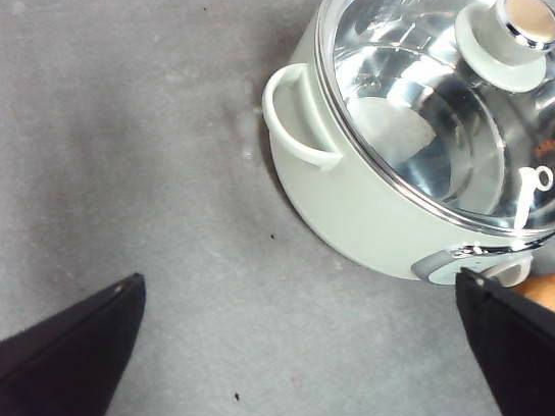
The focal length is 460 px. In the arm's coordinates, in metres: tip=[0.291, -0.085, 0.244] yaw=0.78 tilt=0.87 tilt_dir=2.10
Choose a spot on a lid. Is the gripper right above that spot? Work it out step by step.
Lid: pixel (462, 89)
Going straight down, the gripper lands at: (211, 374)
Gap right in the image: about 0.204 m
Gap up in the image: about 0.249 m
Image right, in the arm's axes = (cos(yaw), sin(yaw)) = (cos(0.78), sin(0.78)) = (0.711, 0.703)
Image up, in the arm's axes = (-sin(yaw), cos(yaw)) = (-0.703, 0.711)
Move = gap right * image right + gap up * image up = 0.204 * (0.711, 0.703) + 0.249 * (-0.703, 0.711) = (-0.030, 0.320) m
Target = tip + move = (0.291, -0.085) + (-0.030, 0.320) = (0.261, 0.235) m
Distance to move = sqrt((-0.030)^2 + 0.320^2) = 0.321 m
Lined up (within 0.02 m)? 0.321 >= 0.02, so no
